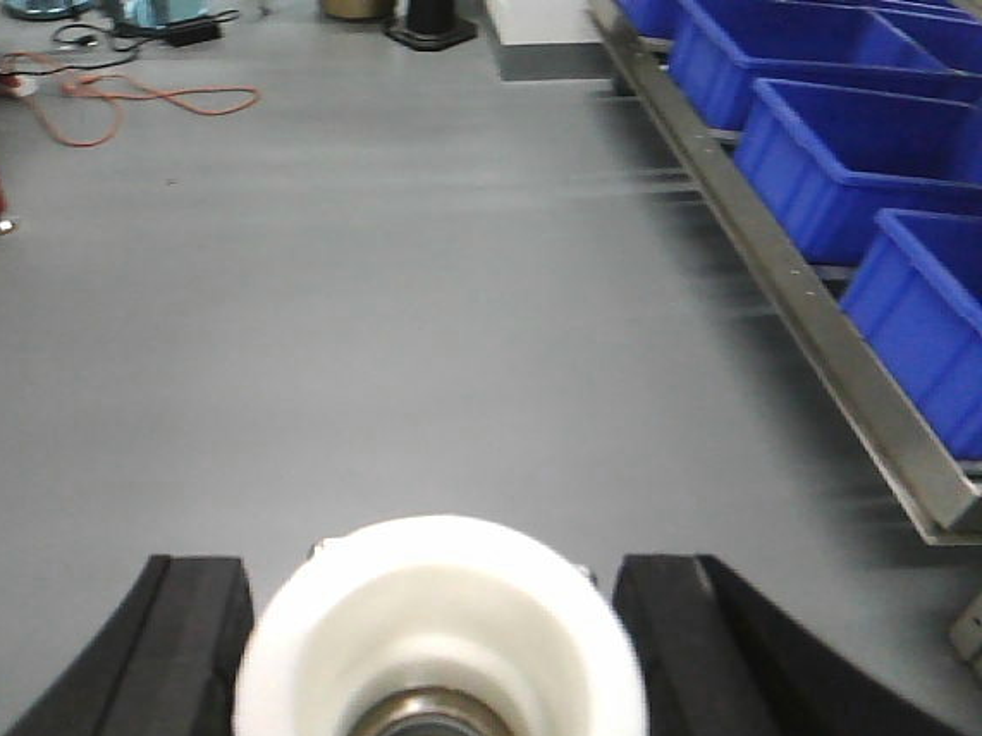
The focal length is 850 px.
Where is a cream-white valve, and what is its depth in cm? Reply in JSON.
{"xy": [441, 674], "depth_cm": 11.7}
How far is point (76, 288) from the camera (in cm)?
182.7
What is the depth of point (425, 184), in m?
2.159
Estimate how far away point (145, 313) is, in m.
1.777
